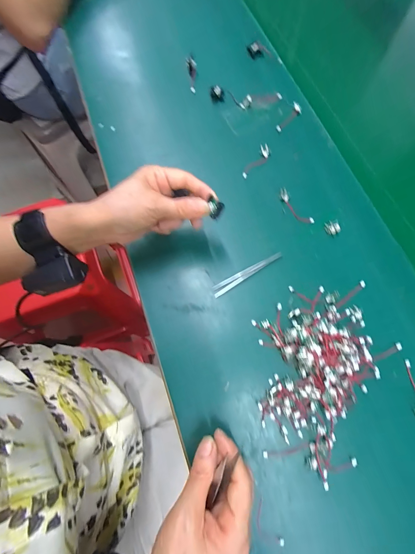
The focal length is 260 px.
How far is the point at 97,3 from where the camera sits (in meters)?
0.584

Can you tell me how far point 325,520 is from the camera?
0.261 m

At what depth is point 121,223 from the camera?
290 mm

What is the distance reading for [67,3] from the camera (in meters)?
0.607

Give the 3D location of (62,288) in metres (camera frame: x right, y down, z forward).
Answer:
(-0.171, 0.014, 0.313)

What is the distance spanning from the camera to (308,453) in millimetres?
276

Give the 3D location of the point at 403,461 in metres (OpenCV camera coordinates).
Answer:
(0.214, 0.202, 0.275)

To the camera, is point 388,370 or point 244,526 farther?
point 388,370

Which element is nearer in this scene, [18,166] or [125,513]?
[125,513]

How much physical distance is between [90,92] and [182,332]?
537mm

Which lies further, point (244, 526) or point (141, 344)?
point (141, 344)

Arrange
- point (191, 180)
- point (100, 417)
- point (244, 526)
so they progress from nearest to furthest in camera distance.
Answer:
point (244, 526) → point (191, 180) → point (100, 417)

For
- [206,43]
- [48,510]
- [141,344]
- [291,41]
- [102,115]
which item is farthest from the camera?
[291,41]

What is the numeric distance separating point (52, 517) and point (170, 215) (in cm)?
27.4

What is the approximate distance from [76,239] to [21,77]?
0.739 meters

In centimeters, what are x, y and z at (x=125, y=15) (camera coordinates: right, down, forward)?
(-15.4, -48.9, 52.1)

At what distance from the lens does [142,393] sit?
0.470m

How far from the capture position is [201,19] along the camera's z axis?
0.501 metres

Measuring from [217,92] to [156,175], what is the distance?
9.85 inches

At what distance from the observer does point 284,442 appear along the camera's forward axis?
0.280 meters

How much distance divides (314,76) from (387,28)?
0.358m

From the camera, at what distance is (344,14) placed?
134.0cm

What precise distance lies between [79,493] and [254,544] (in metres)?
0.188
